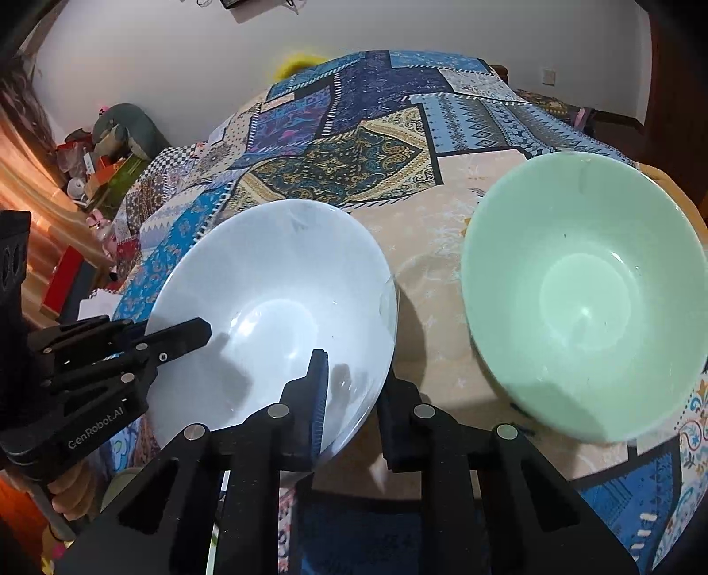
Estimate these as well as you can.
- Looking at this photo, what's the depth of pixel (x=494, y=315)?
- It's about 11.1 cm away.
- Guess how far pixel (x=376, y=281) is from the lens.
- 11.1 cm from the camera.
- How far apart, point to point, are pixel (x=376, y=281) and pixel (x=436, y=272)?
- ~5.6 cm
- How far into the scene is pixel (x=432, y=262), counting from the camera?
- Roughly 15.4 cm.
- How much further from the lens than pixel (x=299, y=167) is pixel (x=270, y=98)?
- Depth difference is 20.5 cm.
